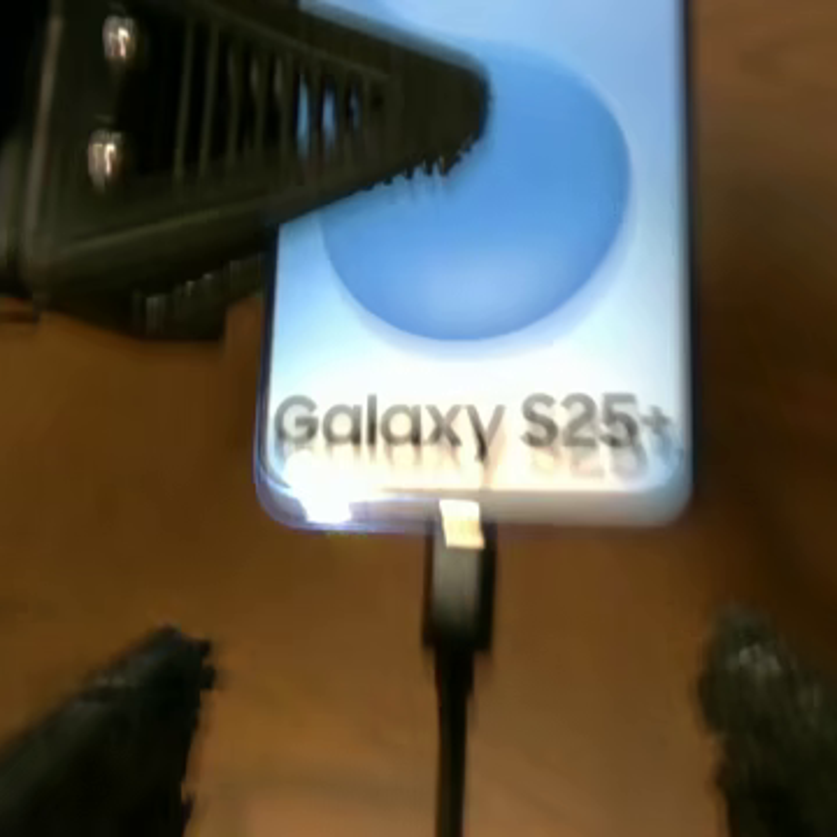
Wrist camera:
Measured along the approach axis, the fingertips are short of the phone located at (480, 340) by 0.04 m.
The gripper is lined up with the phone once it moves 0.01 m to the right and 0.03 m up.
